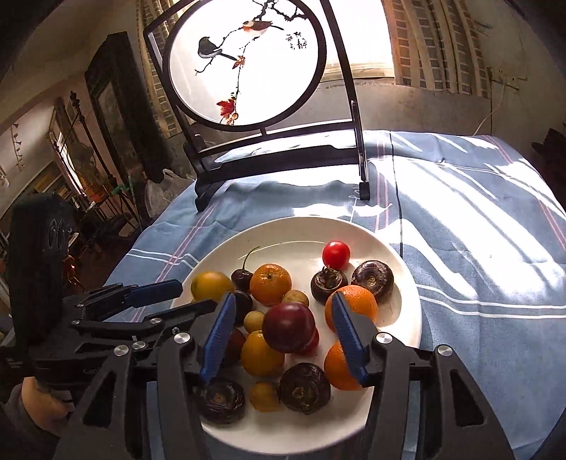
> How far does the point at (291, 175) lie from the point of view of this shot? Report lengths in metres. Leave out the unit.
0.440
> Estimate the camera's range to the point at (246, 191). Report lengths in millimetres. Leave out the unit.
435
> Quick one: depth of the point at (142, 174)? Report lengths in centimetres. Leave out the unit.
134.1
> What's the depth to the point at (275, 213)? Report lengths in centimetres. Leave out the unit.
36.3
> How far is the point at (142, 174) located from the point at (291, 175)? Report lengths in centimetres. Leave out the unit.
146.5
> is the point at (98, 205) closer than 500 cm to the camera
yes
